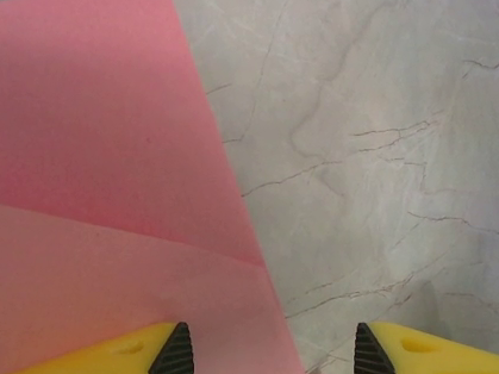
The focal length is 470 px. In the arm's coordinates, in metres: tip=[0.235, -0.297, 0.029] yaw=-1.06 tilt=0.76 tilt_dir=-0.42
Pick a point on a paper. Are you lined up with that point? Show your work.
Paper: pixel (68, 209)
Spot straight below the gripper: (236, 328)
Gap right in the image ~ -0.035 m
Gap up in the image ~ 0.029 m
Image right, in the arm's axes = (cos(yaw), sin(yaw)) = (cos(-1.06), sin(-1.06)) = (0.489, -0.872)
Image up, in the arm's axes = (-sin(yaw), cos(yaw)) = (0.872, 0.489)
Move = gap right * image right + gap up * image up = -0.035 * (0.489, -0.872) + 0.029 * (0.872, 0.489) = (0.008, 0.045) m
New position = tip + move = (0.235, -0.297) + (0.008, 0.045) = (0.243, -0.252) m
Distance to move = sqrt(0.008**2 + 0.045**2) = 0.046 m
Lined up (within 0.02 m)? 0.046 >= 0.02, so no
